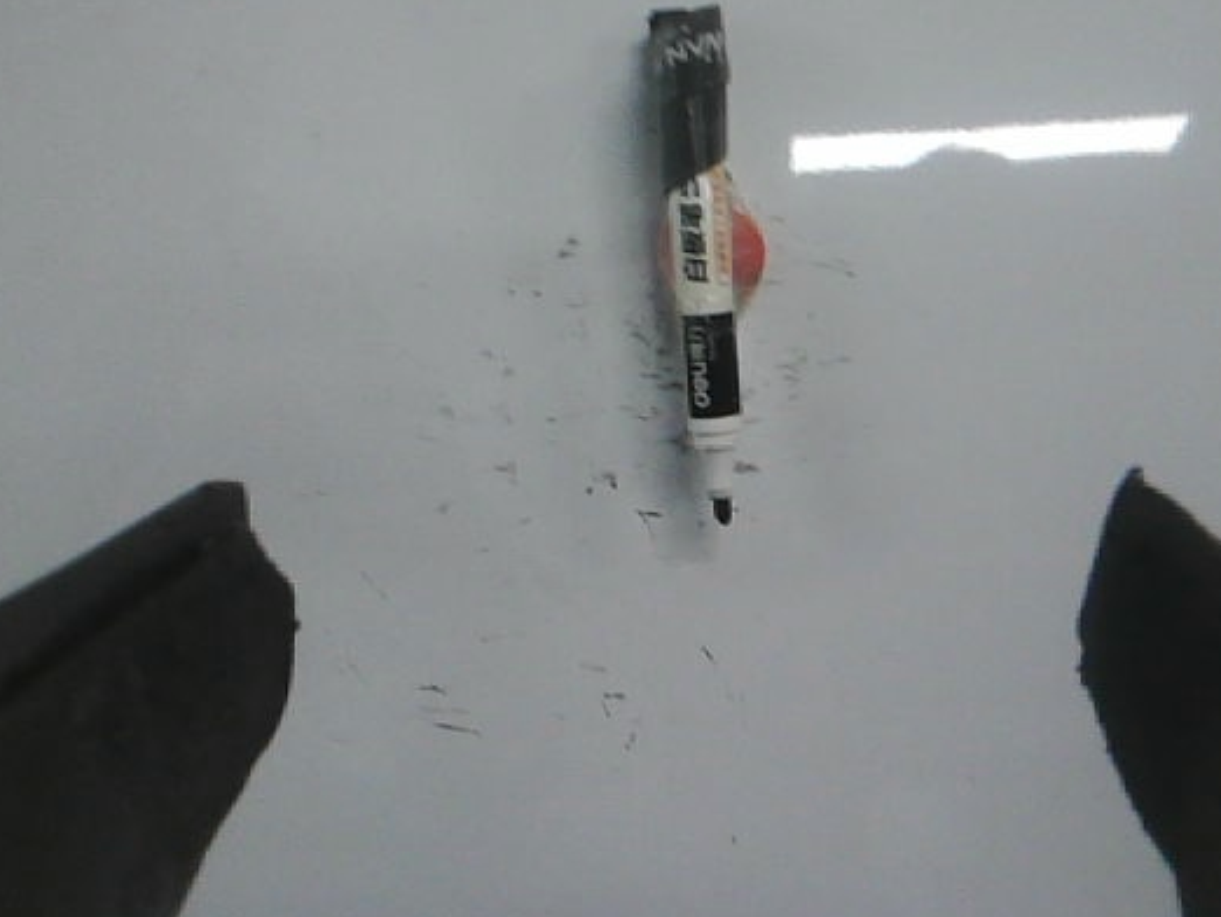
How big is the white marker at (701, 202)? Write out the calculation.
Real span ≈ 13.5 cm
Edges: (685, 9), (729, 522)
Span in pixels = √((729 - 685)² + (522 - 9)²) = 515 px
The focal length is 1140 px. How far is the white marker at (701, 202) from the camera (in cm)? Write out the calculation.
Distance = focal length · real span / span in pixels = 1140 · 13.5 / 515 = 29.9 cm
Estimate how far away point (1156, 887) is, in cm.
33.7
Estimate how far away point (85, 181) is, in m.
0.325
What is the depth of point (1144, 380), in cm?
32.5
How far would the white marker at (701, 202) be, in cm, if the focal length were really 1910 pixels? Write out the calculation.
Distance = focal length · real span / span in pixels = 1910 · 13.5 / 515 = 50.1 cm
